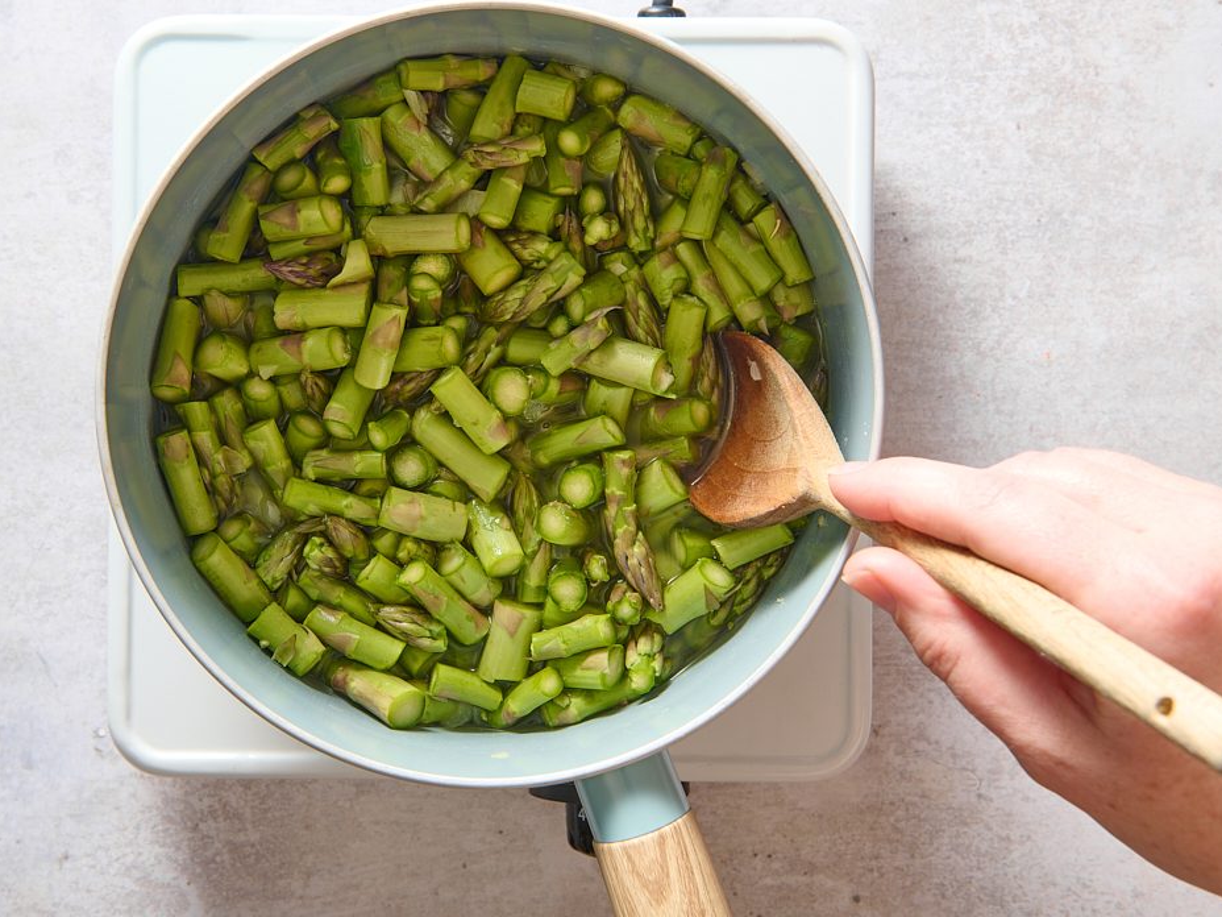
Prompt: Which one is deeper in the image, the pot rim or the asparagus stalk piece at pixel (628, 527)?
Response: The asparagus stalk piece.

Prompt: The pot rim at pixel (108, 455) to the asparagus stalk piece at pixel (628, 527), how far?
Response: 15.7cm.

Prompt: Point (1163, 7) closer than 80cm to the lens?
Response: Yes.

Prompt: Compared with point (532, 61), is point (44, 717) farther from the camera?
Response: Yes.

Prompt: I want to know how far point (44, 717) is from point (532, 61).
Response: 27.1cm.

